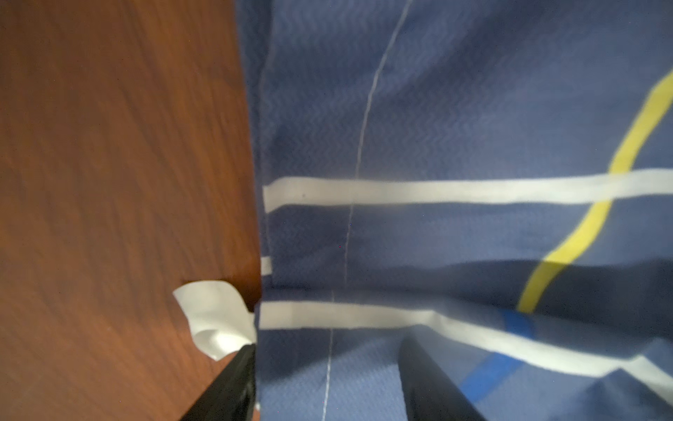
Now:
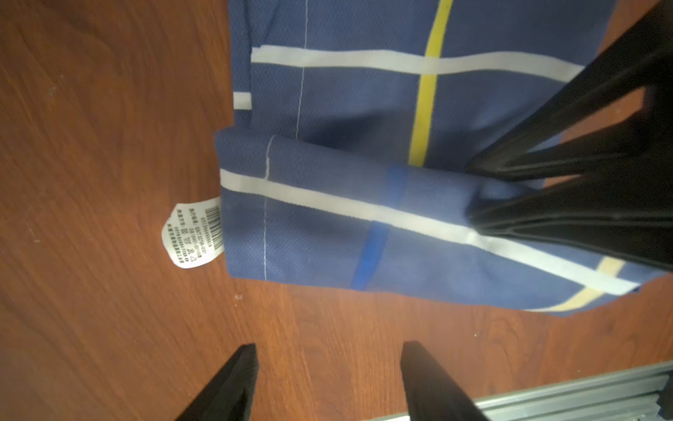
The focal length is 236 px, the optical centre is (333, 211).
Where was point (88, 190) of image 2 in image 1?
out of view
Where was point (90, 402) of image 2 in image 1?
out of view
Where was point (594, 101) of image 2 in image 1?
moved
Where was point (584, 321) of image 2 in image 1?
out of view
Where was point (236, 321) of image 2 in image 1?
hidden
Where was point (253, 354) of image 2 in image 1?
on the gripper
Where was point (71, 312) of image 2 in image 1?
out of view
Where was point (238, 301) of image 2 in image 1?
hidden
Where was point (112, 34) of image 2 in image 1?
out of view
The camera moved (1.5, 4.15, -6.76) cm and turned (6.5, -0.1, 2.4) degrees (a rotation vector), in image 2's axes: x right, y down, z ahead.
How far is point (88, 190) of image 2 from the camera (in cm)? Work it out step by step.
In image 1: out of view, so can't triangulate
Estimated depth ~ 14.5 cm
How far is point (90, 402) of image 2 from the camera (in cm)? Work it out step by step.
In image 1: out of view, so can't triangulate
Estimated depth ~ 20.8 cm
